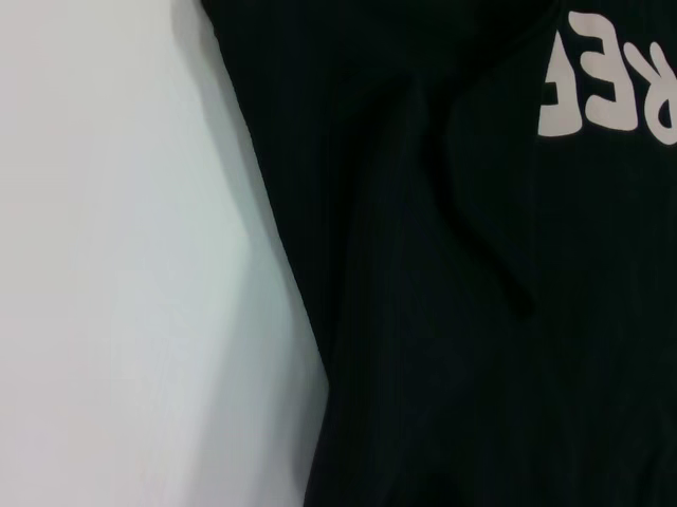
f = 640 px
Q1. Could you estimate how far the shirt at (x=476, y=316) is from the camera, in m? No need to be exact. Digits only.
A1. 0.21

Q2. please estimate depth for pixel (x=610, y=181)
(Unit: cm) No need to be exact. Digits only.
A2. 27

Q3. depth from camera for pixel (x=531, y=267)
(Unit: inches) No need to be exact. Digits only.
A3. 9

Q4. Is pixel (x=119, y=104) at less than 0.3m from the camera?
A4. yep

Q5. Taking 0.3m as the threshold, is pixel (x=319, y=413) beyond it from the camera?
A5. nope

